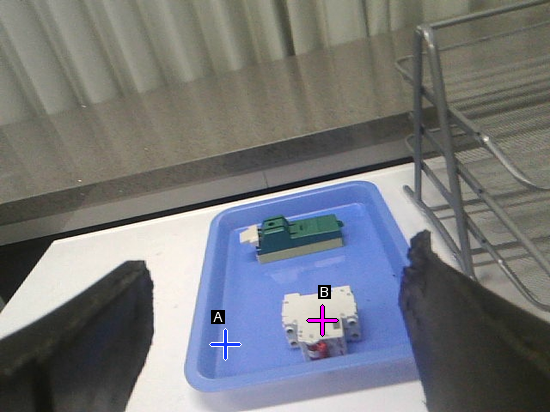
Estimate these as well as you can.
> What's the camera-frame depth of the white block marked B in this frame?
About 42.0 centimeters from the camera.
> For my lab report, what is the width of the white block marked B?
About 7.4 centimeters across.
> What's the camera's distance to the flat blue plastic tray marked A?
47.0 centimeters, roughly.
